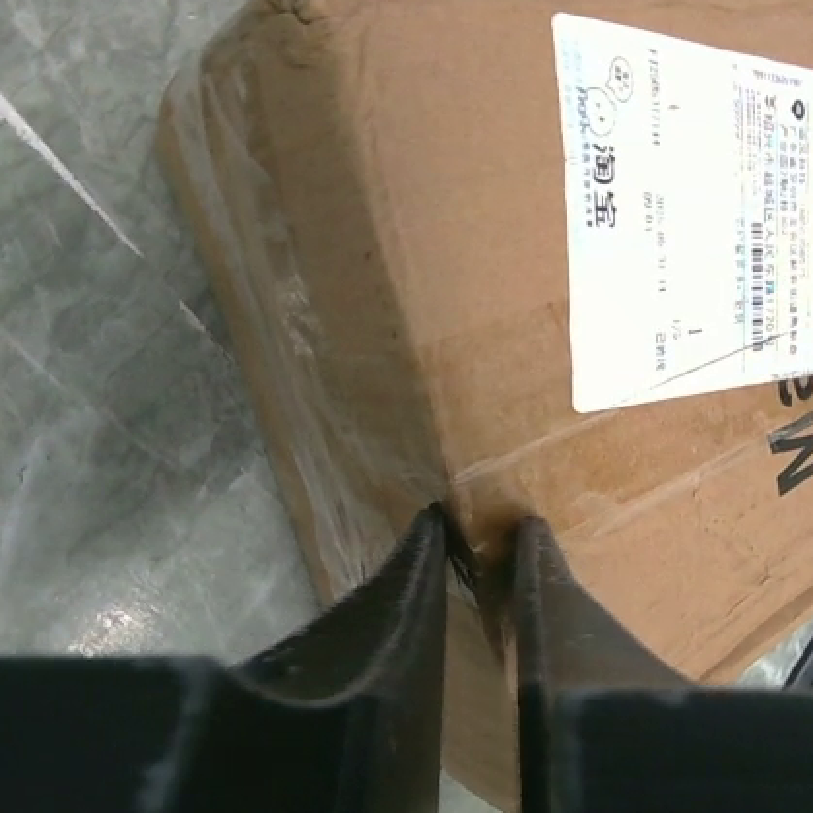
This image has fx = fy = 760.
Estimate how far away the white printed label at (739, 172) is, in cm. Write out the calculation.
Actual size ≈ 7.3 cm
Endpoints: (733, 53), (751, 383)
Size in the image = sqrt((751 - 733)^2 + (383 - 53)^2) = 330 px
Depth = focal length * actual size / size in the image = 760 * 7.3 / 330 = 16.8 cm
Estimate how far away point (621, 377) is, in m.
0.155
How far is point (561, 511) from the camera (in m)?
0.149
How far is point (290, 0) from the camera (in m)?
0.116
